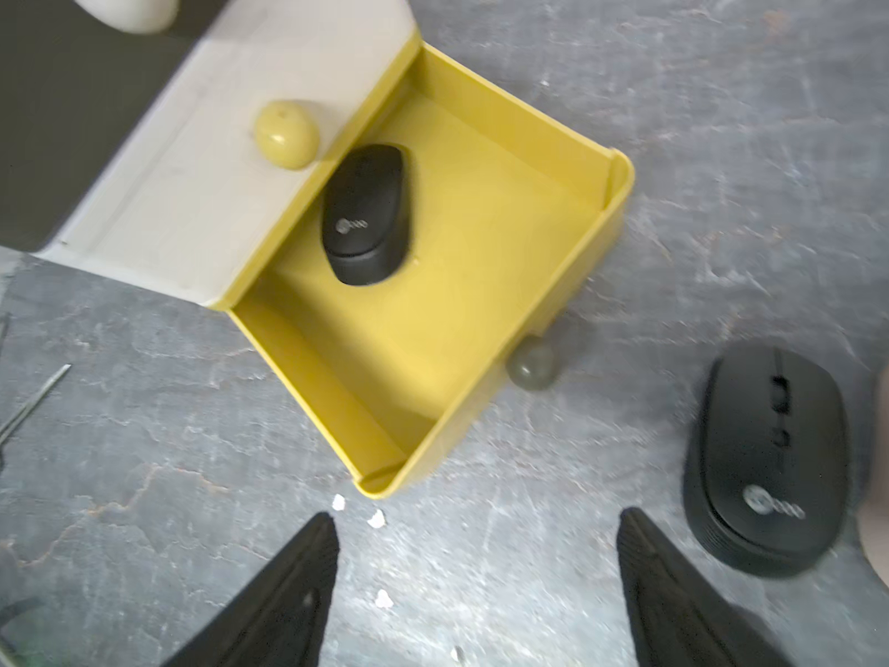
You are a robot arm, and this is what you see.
(1) To photograph it on a seamless paper sweep, which of the black mouse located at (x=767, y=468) or the yellow knob would need the longer sheet?
Solution: The black mouse
(2) If you stood in front of the camera, facing it, which way, right or left, would you turn your head to look straight at the black mouse?
Solution: Left
(3) Does the yellow knob sit sideways between the black mouse and the image's right edge?
Solution: No
(4) A case fits the black mouse snugly. Would there be room to spare if the yellow knob were put in it instead?
Solution: Yes
(5) To centre the yellow knob in the photo, should the camera be panned right or left?
Solution: Left
